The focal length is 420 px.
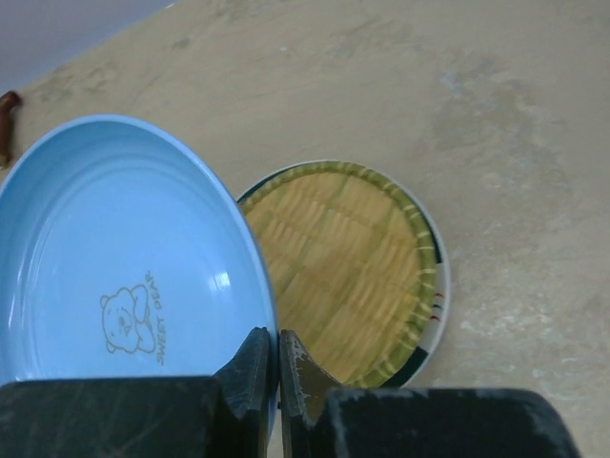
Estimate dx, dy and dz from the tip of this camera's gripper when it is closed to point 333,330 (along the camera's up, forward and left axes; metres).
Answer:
(-0.033, 0.146, -0.030)

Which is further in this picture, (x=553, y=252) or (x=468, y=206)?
(x=468, y=206)

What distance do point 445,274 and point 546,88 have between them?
0.18 metres

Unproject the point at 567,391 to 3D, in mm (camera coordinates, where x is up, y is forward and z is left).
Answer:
(-110, 286, -177)

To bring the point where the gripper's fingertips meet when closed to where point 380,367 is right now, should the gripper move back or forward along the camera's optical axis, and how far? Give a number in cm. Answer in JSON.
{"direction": "forward", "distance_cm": 11.3}

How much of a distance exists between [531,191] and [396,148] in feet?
0.36

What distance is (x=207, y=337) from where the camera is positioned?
18.3 cm

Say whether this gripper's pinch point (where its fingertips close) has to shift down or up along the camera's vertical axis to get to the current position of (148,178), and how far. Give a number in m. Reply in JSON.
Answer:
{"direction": "up", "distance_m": 0.062}

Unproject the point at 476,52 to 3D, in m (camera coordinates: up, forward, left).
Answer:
(0.153, 0.369, -0.149)

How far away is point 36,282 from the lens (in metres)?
0.23

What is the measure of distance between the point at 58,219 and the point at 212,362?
12.2 cm

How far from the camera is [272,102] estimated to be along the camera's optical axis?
0.42 meters

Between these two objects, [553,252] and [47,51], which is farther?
[47,51]

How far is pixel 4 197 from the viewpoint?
211mm

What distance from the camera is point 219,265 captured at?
0.18 meters

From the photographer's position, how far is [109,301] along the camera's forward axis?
0.21 metres

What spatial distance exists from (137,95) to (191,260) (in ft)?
1.22

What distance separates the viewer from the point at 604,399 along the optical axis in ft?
0.91

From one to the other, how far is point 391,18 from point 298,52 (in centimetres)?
9.5

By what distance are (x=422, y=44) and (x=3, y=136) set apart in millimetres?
526

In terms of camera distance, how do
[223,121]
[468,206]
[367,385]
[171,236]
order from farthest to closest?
[223,121], [468,206], [367,385], [171,236]

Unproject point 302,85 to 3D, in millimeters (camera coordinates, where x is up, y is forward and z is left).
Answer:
(143, 415, 3)

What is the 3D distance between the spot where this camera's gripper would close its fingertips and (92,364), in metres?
0.13

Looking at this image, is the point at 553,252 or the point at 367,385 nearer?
the point at 367,385

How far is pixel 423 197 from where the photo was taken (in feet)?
1.15

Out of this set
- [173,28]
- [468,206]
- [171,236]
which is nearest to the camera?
[171,236]

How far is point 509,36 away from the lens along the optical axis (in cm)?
36.3
